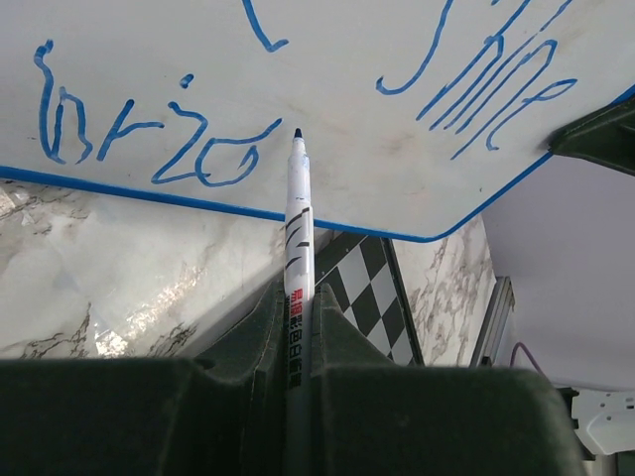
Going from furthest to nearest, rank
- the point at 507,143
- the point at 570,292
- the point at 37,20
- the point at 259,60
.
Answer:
the point at 570,292, the point at 507,143, the point at 259,60, the point at 37,20

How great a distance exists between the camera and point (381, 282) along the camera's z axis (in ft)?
1.112

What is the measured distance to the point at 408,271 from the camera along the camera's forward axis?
1.422 feet

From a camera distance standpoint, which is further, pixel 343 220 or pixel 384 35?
pixel 343 220

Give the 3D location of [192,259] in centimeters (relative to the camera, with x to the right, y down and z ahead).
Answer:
(-6.9, 0.9, 21.2)

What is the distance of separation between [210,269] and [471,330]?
50.9 cm

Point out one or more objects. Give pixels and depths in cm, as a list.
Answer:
- whiteboard (327,68): 13.3 cm
- marker (299,238): 13.1 cm

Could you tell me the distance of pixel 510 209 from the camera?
2.292 feet

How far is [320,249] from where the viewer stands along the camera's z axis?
30.4cm

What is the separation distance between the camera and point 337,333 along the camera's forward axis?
90 millimetres

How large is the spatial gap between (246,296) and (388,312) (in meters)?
0.152

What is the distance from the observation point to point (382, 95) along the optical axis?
153 millimetres

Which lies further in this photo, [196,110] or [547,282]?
[547,282]

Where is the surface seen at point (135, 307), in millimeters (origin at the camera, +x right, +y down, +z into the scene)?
(-89, 31, 186)

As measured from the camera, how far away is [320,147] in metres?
0.167

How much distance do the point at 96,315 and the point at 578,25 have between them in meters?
0.232

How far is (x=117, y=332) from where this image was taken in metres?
0.178

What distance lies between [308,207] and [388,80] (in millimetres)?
59
